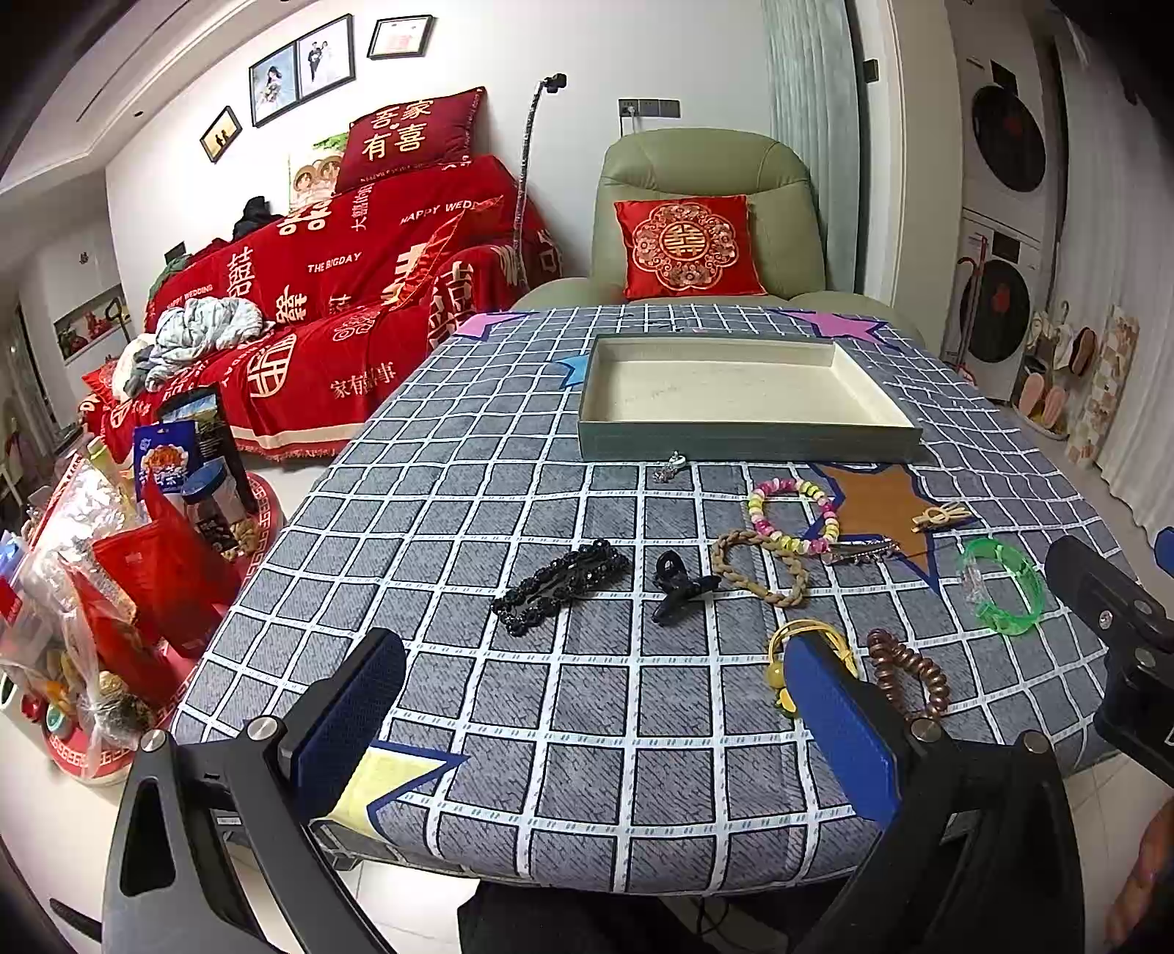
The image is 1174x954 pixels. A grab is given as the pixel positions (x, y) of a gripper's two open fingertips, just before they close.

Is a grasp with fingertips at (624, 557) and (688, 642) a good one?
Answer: No

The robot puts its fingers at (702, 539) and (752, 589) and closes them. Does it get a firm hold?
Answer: No

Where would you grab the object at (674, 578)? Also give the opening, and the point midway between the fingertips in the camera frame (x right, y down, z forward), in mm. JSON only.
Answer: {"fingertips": [[646, 557], [704, 621]], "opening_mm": 55, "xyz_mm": [45, 47, 244]}

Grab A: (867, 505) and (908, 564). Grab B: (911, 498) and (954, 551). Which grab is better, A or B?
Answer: B

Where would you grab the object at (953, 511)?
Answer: [[924, 506], [949, 539]]

